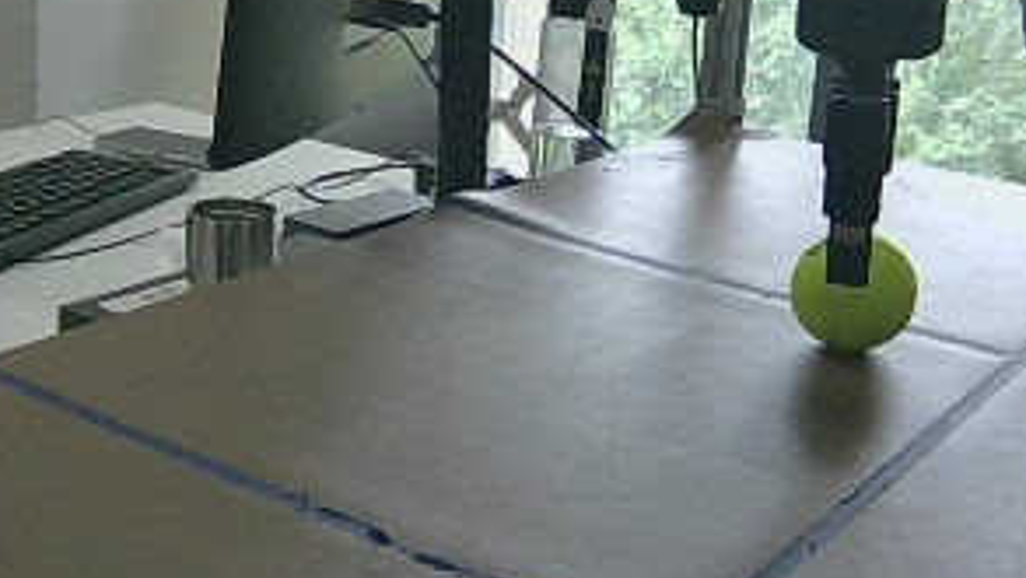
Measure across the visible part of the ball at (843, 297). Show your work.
True span ≈ 6.7 cm
Edge pixels: (794, 303), (919, 288)
Span in the image = √((919 − 794)² + (303 − 288)²) = 126 px
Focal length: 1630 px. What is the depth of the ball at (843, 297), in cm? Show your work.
Distance from the camera = focal length × true span / span in the image = 1630 × 6.7 / 126 = 86.7 cm
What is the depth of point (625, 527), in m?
0.681
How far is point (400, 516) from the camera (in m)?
0.681
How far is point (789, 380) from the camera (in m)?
0.856
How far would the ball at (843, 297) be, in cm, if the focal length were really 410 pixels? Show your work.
Distance from the camera = focal length × true span / span in the image = 410 × 6.7 / 126 = 21.8 cm
